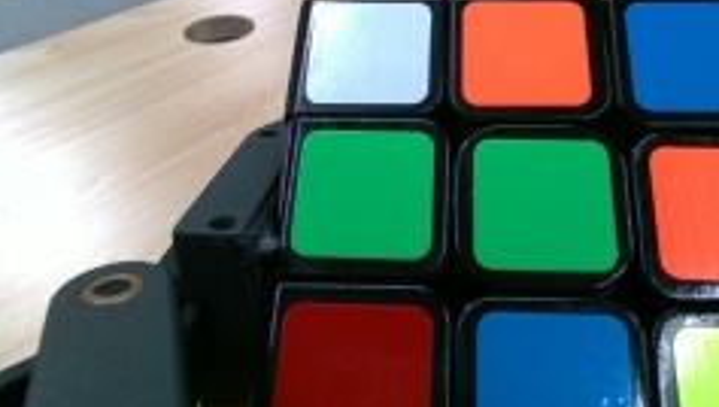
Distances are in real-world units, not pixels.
Measured point to point, the point at <207, 104> and the point at <135, 308> are 337 mm apart.
Relative to the camera, the point at <283, 1> sits at a depth of 515 mm.
From where the picture was taken, the point at <207, 104> is about 396 mm away.
The depth at the point at <271, 195> is 87 mm.
